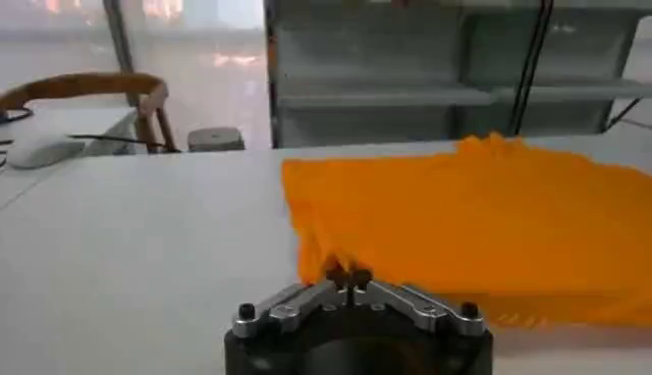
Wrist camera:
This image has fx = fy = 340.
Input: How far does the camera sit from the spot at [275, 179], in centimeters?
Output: 49.9 cm
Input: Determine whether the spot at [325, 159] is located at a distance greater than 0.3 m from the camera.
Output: Yes
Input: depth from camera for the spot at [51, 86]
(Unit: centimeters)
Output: 140.7 cm
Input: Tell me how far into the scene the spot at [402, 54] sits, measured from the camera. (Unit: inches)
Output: 62.6 in
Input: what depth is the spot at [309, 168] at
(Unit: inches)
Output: 20.7 in
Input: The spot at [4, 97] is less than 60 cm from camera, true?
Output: No
